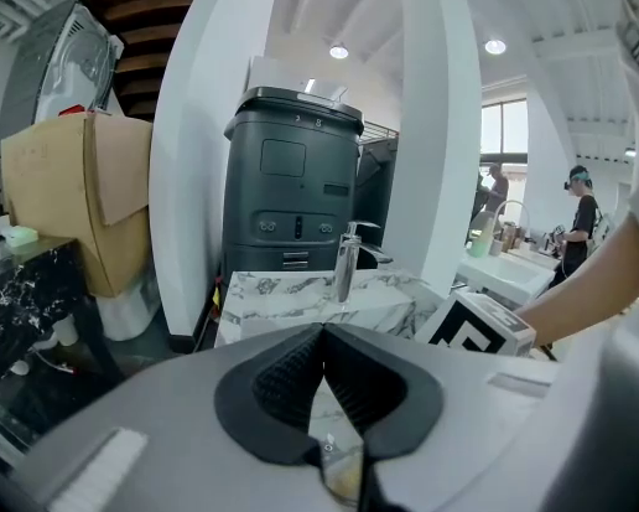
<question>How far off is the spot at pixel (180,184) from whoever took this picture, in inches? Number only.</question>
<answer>19.5</answer>
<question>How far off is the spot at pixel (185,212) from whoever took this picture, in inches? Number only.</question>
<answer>22.5</answer>
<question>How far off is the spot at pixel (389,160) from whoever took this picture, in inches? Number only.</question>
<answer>33.9</answer>
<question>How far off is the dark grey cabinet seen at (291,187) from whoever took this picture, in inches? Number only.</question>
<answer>25.2</answer>
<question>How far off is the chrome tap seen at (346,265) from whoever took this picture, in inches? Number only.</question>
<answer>14.4</answer>
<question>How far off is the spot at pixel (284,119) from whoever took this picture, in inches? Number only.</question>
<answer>21.4</answer>
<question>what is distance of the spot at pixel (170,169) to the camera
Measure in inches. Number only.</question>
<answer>17.2</answer>
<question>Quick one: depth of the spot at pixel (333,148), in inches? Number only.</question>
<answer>25.4</answer>
